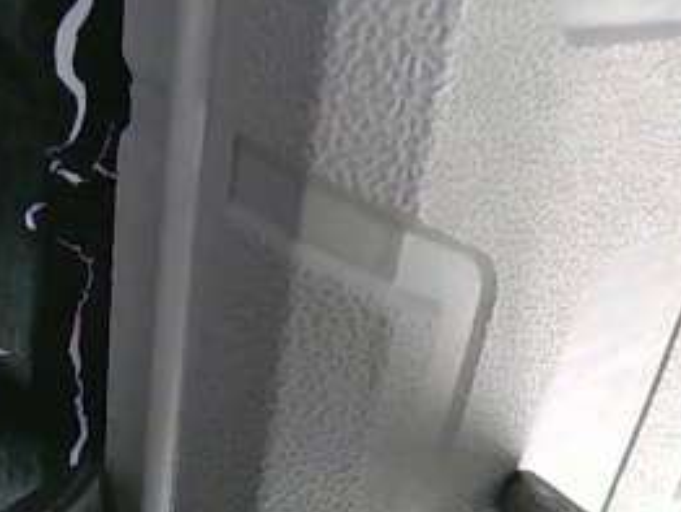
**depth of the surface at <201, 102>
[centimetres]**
roughly 10.4 centimetres

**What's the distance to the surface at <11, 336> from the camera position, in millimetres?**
roughly 135 millimetres

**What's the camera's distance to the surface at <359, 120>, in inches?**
roughly 3.7 inches

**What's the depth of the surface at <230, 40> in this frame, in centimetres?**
roughly 9.8 centimetres

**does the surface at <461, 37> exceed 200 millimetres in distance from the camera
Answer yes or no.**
no

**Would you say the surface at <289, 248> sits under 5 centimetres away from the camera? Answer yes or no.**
no

